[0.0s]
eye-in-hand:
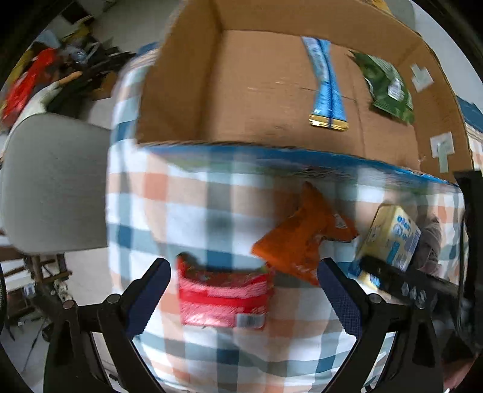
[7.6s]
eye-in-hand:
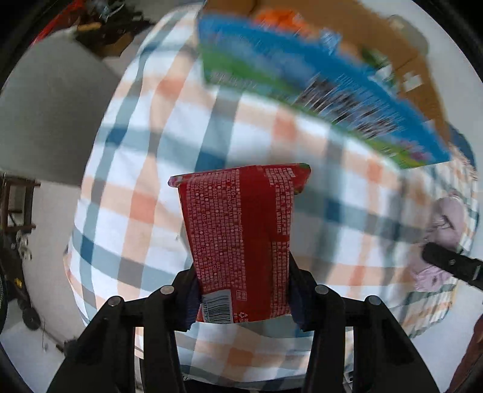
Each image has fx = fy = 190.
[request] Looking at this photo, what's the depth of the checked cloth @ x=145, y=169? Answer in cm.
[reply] approximately 17.4 centimeters
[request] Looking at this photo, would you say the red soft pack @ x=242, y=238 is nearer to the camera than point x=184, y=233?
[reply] yep
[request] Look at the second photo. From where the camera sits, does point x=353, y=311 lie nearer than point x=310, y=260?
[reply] yep
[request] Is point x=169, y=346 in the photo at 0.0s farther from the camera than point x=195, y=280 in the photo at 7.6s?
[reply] yep
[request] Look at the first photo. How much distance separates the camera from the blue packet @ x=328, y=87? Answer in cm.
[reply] approximately 15.7 centimeters
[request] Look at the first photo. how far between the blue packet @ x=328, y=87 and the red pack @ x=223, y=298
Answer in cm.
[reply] approximately 24.3 centimeters
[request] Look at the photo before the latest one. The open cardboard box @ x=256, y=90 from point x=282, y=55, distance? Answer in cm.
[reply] approximately 7.5 centimeters
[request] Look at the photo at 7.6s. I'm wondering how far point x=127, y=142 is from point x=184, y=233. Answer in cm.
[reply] approximately 12.6 centimeters
